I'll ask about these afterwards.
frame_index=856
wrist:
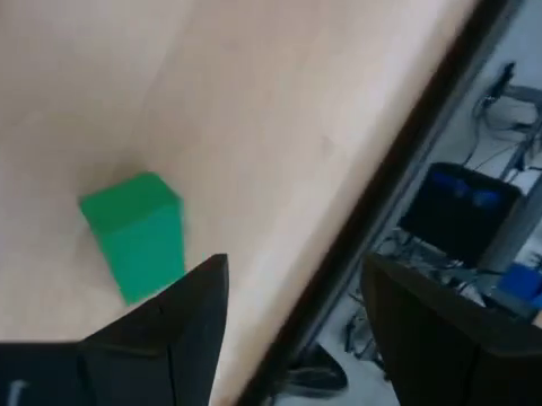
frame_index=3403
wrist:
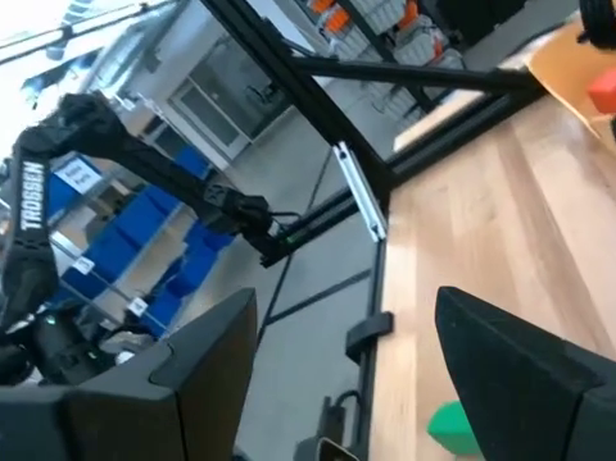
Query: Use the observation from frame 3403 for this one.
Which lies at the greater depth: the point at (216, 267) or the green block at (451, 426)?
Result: point at (216, 267)
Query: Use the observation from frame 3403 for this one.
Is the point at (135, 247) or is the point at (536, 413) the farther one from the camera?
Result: point at (135, 247)
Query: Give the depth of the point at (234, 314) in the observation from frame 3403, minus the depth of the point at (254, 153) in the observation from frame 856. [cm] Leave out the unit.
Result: -7.8
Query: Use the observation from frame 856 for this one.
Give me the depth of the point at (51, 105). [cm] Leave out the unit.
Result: 10.6
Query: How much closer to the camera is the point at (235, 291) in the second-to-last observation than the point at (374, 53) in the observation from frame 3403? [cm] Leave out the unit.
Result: 213.8
